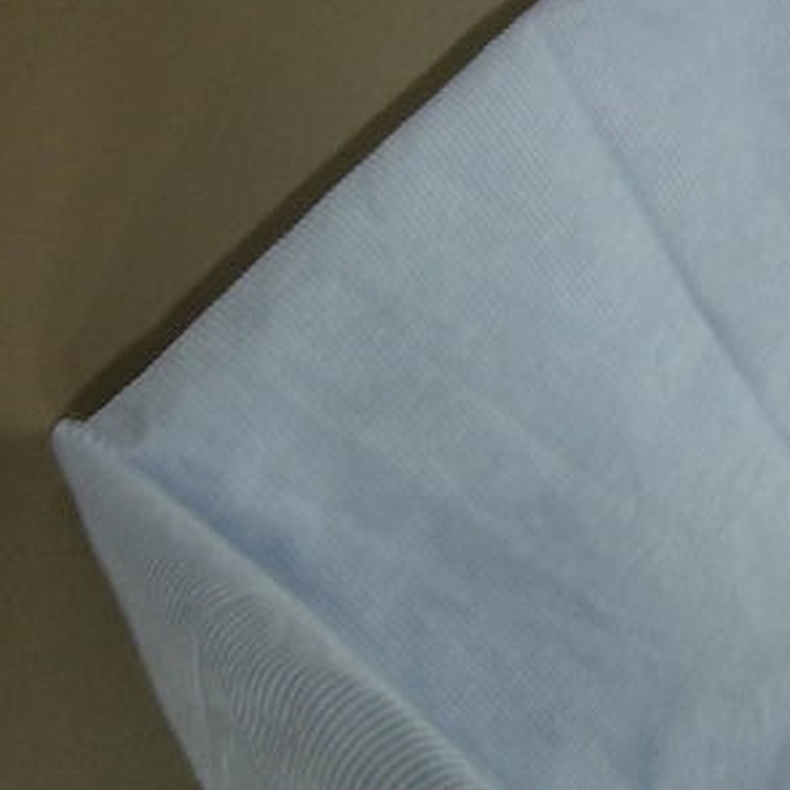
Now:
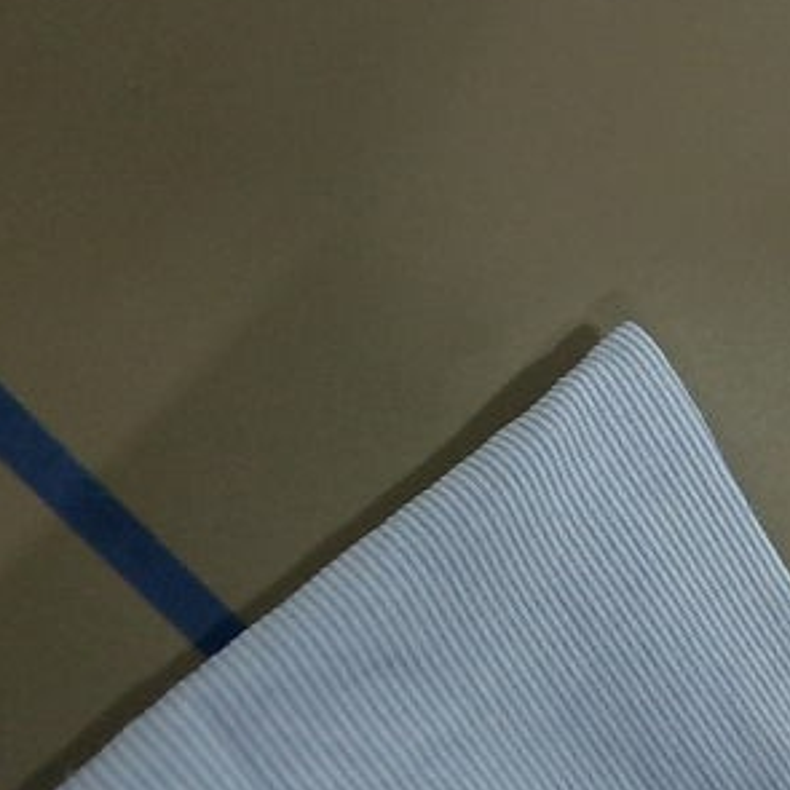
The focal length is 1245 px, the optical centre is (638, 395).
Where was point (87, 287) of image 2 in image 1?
out of view
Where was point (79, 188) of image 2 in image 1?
out of view
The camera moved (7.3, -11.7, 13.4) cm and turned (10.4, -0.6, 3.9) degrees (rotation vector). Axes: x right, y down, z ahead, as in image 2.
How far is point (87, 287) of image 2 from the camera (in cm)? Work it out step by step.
In image 1: out of view, so can't triangulate
Depth ~ 25.5 cm
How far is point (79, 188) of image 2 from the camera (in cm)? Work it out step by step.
In image 1: out of view, so can't triangulate
Depth ~ 25.5 cm
